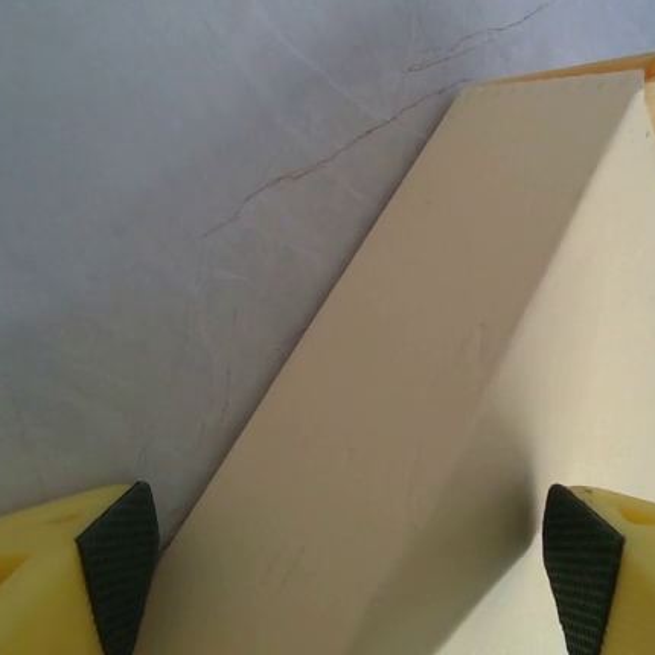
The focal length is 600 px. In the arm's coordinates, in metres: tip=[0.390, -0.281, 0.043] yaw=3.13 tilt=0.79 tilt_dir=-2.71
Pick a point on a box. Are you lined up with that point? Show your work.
Box: pixel (506, 351)
Where the gripper would land, going straight down: (349, 517)
Gap right in the picture ≈ 0.015 m
Gap up in the picture ≈ 0.027 m
Picture right, in the arm's axes = (cos(yaw), sin(yaw)) = (cos(3.13), sin(3.13)) = (-1.000, 0.012)
Picture up, in the arm's axes = (-sin(yaw), cos(yaw)) = (-0.012, -1.000)
Move = gap right × picture right + gap up × picture up = 0.015 × (-1.000, 0.012) + 0.027 × (-0.012, -1.000) = (-0.015, -0.027) m
New position = tip + move = (0.390, -0.281) + (-0.015, -0.027) = (0.375, -0.308) m
Distance to move = √((-0.015)² + (-0.027)²) = 0.031 m
Lined up (within 0.02 m)? 0.031 ≥ 0.02, so no
